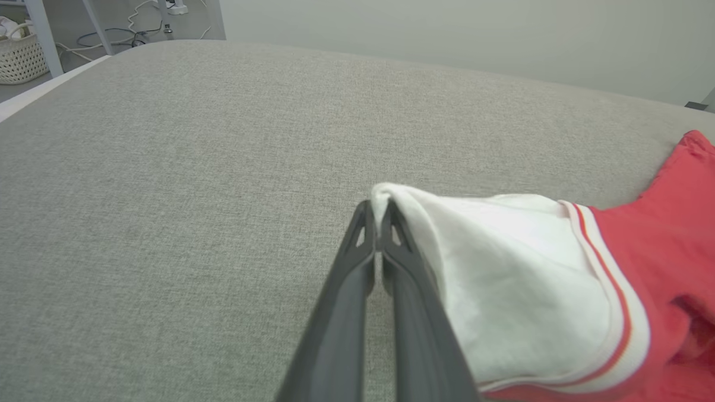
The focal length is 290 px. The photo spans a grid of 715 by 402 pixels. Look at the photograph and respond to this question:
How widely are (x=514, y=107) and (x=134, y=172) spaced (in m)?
0.358

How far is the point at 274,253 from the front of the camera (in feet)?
0.561

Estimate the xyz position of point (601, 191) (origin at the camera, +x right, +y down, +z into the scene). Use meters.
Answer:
(0.202, -0.008, 0.227)

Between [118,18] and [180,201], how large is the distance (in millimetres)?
1889

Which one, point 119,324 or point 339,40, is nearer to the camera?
point 119,324

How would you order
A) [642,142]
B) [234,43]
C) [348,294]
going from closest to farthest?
1. [348,294]
2. [642,142]
3. [234,43]

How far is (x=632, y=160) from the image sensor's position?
263mm

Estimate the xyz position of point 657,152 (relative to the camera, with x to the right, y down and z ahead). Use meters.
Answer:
(0.314, -0.050, 0.278)

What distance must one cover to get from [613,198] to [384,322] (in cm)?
21.6

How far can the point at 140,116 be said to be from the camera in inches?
9.71

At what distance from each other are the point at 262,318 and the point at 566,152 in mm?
286

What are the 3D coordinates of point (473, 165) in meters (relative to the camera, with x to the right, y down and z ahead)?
(0.095, -0.029, 0.232)

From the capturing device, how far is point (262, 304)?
15.4cm

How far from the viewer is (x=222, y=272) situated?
0.162m

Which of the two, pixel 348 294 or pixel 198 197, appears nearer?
pixel 348 294

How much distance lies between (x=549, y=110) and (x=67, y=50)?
1.682 meters

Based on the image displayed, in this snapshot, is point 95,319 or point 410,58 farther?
point 410,58

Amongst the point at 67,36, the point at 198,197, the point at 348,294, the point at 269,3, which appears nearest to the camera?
the point at 348,294

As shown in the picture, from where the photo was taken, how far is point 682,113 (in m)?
0.393

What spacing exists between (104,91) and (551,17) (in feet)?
2.451

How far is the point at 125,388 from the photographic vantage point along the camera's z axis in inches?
5.04

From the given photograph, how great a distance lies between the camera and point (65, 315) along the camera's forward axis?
0.142 m

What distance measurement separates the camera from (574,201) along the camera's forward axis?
0.707 ft
